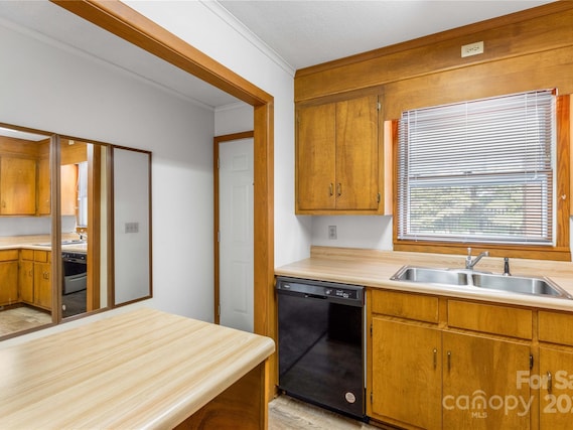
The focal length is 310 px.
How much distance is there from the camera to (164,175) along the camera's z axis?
3089mm

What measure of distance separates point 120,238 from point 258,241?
1.30m

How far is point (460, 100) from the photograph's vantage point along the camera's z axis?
2046 millimetres

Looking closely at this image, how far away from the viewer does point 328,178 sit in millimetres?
2496

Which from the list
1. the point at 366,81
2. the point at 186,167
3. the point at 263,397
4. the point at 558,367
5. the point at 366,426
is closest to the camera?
the point at 263,397

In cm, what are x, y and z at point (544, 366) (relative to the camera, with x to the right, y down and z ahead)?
(130, 76, 149)

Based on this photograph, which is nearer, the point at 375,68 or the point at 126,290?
the point at 375,68

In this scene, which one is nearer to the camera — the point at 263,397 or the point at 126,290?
the point at 263,397

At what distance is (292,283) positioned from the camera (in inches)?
86.8

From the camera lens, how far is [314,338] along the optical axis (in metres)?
2.09

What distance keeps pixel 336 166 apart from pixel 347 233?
2.09 feet

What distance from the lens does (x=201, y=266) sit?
3468mm

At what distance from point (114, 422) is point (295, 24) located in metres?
2.16

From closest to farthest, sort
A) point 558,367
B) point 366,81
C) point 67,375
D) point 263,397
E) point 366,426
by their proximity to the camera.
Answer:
1. point 67,375
2. point 263,397
3. point 558,367
4. point 366,426
5. point 366,81

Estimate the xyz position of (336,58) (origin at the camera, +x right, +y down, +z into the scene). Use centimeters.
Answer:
(40, -123, 241)

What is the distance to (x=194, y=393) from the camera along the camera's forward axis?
2.38 feet

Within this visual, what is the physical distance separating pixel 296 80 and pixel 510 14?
4.95ft

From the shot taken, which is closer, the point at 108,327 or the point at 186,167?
the point at 108,327

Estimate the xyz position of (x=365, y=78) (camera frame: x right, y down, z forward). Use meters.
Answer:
(0.61, -1.06, 2.34)

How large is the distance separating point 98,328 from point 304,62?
2282 millimetres

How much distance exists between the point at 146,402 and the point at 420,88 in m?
2.36

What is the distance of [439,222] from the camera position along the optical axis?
7.80 feet

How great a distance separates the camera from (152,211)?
296 centimetres
